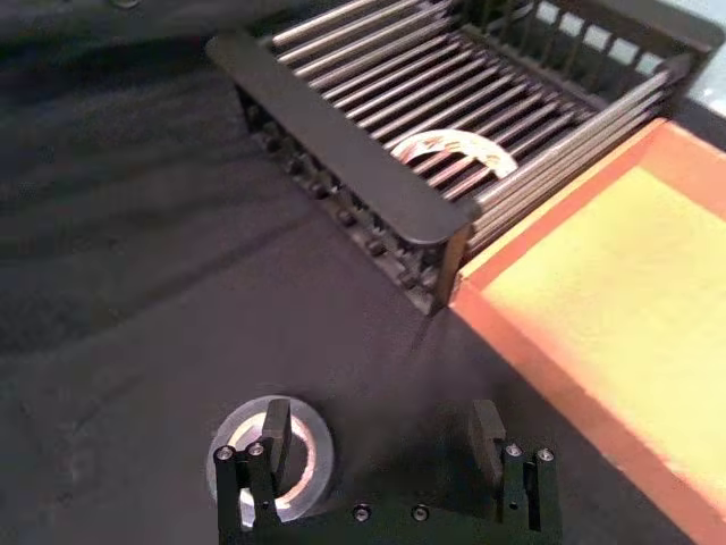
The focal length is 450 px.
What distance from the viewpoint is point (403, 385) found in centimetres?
25.3

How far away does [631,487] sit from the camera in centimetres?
22.2

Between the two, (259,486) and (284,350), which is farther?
(284,350)

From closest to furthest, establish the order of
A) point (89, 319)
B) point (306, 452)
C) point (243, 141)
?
1. point (306, 452)
2. point (89, 319)
3. point (243, 141)

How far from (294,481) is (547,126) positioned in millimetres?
311

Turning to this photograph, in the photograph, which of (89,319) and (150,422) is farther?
(89,319)

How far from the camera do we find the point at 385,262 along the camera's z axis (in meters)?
0.294

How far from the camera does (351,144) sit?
0.234 metres

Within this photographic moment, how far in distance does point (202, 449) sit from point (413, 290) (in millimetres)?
150

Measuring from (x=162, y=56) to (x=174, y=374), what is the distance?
0.338 m

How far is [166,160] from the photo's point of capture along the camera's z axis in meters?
0.355

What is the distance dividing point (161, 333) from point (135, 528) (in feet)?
0.350

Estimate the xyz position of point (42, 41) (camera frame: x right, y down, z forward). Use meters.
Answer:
(-0.331, -0.243, 0.453)

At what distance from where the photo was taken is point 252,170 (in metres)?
0.347

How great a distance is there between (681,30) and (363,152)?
0.228m

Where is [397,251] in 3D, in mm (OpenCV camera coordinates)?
(20, -17, 280)

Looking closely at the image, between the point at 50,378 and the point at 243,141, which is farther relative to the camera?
the point at 243,141

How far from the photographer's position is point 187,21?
0.471 m

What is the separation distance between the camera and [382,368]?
0.258m

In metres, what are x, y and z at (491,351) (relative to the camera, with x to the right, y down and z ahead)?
(0.074, 0.042, 0.262)

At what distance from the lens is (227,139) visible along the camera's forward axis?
1.205 ft

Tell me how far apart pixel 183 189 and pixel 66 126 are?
14.1cm

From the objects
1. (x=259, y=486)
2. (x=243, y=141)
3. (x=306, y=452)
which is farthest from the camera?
(x=243, y=141)
